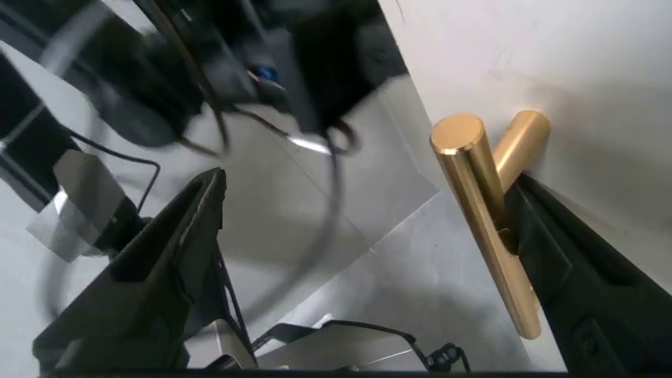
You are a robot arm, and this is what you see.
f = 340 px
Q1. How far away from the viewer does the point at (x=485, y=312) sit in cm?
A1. 70.8

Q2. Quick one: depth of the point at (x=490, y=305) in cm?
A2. 71.2

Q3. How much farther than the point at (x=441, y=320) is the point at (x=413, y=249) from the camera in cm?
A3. 12.5

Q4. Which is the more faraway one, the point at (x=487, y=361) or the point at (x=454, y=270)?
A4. point at (x=454, y=270)

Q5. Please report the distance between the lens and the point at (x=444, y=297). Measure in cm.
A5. 77.2

